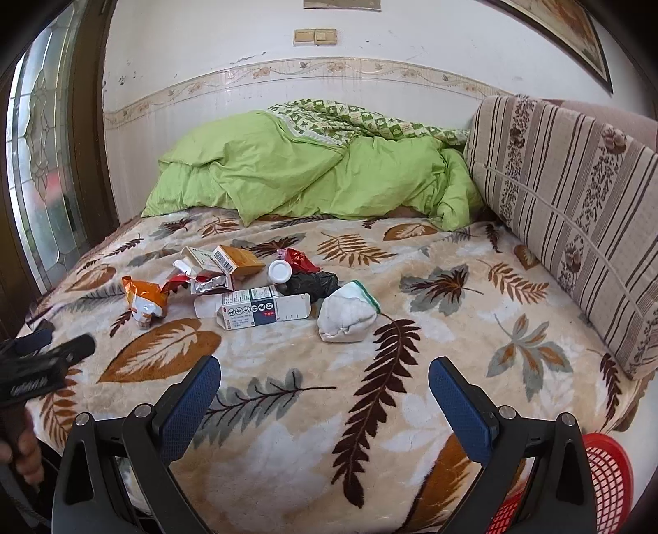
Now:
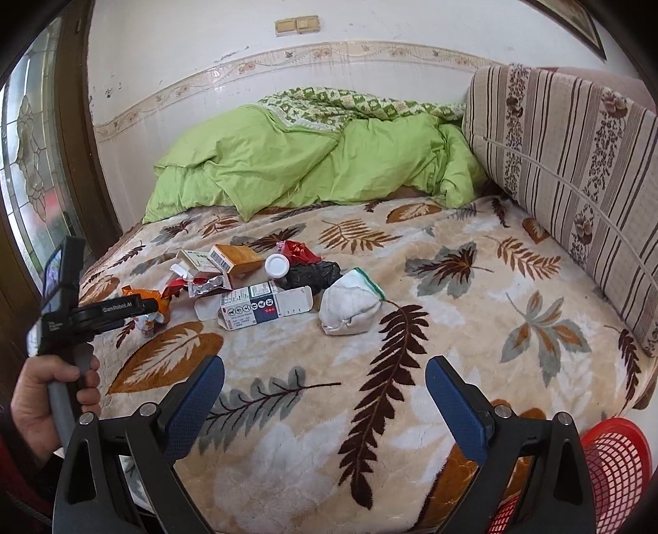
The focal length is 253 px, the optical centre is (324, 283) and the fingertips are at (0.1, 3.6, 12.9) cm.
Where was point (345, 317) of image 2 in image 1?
[344, 325]
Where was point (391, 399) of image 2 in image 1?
[384, 404]
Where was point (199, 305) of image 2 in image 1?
[198, 303]
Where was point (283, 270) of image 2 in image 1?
[285, 276]
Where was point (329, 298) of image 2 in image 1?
[329, 307]
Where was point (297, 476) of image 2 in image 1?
[291, 474]
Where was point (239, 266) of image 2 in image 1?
[241, 268]
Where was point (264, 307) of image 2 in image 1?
[264, 310]
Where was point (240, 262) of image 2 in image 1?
[242, 265]
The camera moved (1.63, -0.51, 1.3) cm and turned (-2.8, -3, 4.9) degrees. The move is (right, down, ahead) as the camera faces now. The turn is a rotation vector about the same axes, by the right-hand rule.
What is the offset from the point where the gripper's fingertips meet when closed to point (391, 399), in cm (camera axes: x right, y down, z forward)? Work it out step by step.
Same point in image 1: (384, 404)
Lens distortion: significant, but it mostly cancels in the depth
Corrected for the turn = (384, 404) rotated by (2.8, 3, -4.9) degrees = (406, 385)
Parallax in x = 406 − 391 = 15 px
Pixels from centre = 406 − 324 = 82 px
Depth = (focal length × move right − pixels from centre × move ahead) / parallax = (253 × 1.63 − 82 × 1.3) / 15 = (412.39 − 106.6) / 15 = 305.79 / 15 = 20.4 cm
Right of the camera ≈ 6.0 cm
Down from the camera ≈ 10.4 cm
From the fingertips = (right, down, depth) − fingertips = (6.0, 10.4, 20.4) − (0.1, 3.6, 12.9) = (5.9, 6.8, 7.5) cm
Would the fingertips close on that exact spot? no
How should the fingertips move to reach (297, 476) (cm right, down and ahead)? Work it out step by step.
Same point in image 1: (291, 474)
Lens distortion: too large to triangulate
Estimated depth ≈ 15.7 cm
Right of the camera ≈ -2.2 cm
Down from the camera ≈ 15.3 cm
From the fingertips = (right, down, depth) − fingertips = (-2.2, 15.3, 15.7) − (0.1, 3.6, 12.9) = (-2.3, 11.7, 2.8) cm
Would the fingertips close on that exact spot? no
